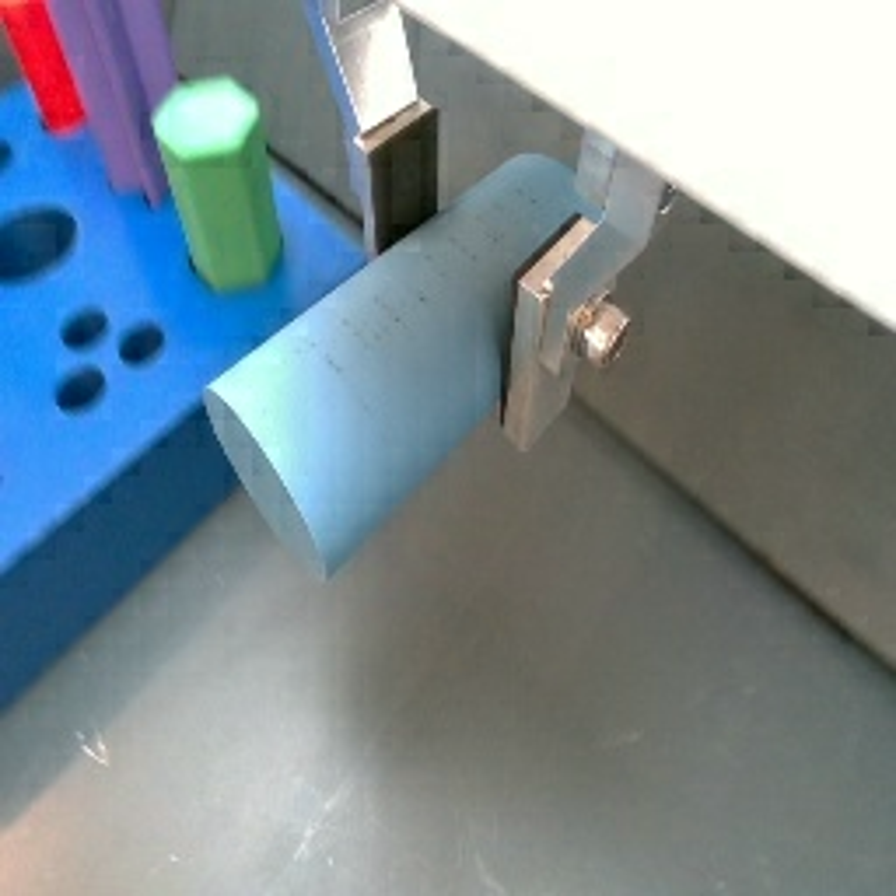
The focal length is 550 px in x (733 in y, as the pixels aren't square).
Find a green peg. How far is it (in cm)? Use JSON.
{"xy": [222, 176], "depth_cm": 21.2}
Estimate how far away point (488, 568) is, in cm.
24.1
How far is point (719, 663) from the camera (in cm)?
22.6
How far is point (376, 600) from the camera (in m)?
0.233
